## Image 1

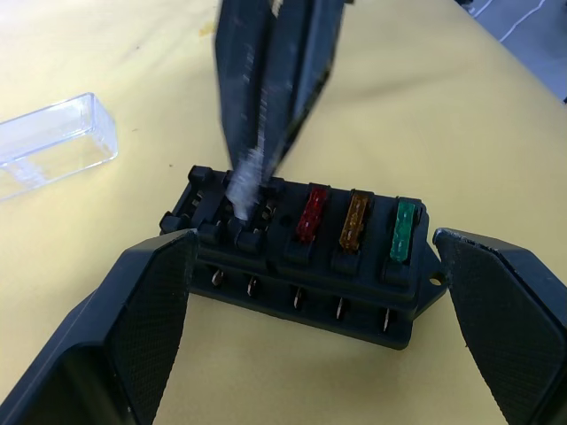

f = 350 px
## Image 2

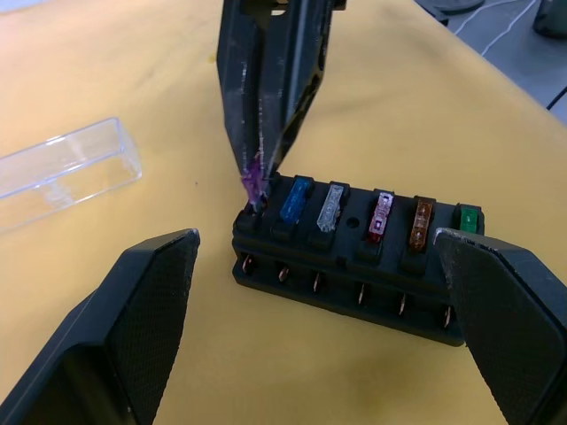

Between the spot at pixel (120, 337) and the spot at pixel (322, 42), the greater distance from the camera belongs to the spot at pixel (322, 42).
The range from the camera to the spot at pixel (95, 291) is 2.6 in.
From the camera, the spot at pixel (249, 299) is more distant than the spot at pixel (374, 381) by 1.0 in.
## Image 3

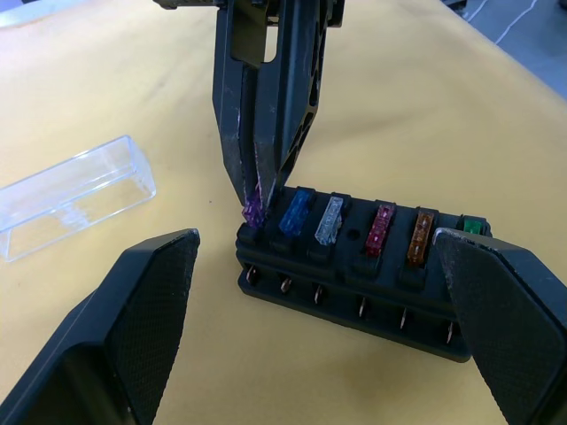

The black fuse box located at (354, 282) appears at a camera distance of 4.9 in.
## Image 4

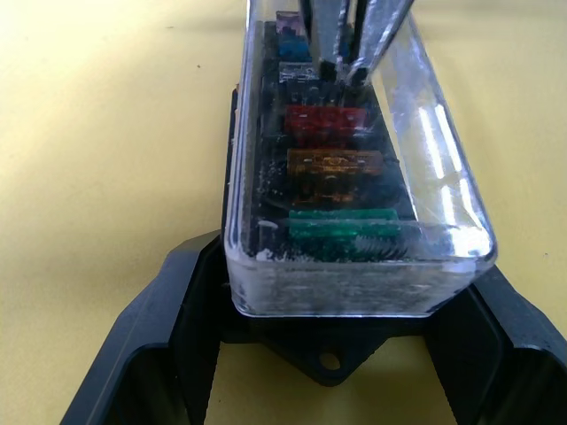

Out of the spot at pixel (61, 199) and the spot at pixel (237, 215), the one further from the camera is the spot at pixel (61, 199).
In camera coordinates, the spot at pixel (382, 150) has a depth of 2.9 in.
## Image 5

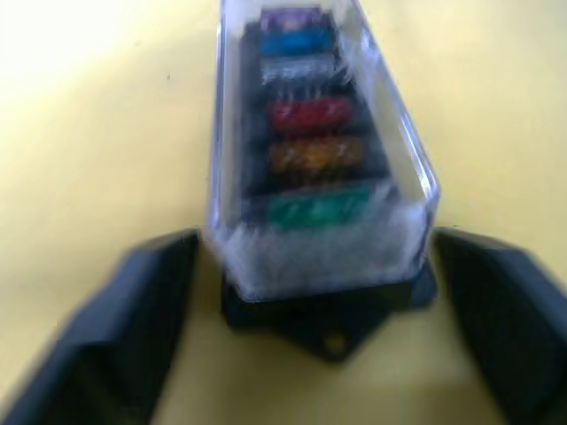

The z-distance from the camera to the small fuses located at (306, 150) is 3.4 in.
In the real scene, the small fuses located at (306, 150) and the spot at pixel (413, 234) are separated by 1.3 in, point to point.
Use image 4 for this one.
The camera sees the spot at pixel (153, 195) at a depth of 4.8 in.
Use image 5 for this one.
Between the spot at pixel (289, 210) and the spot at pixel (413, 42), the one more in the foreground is the spot at pixel (289, 210).
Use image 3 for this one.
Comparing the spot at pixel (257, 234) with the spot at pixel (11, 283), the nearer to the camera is the spot at pixel (257, 234).
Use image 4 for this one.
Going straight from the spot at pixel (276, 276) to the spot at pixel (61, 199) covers 3.7 in.
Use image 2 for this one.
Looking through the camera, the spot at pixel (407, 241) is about 4.9 in away.
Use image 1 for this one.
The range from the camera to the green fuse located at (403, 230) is 4.6 in.
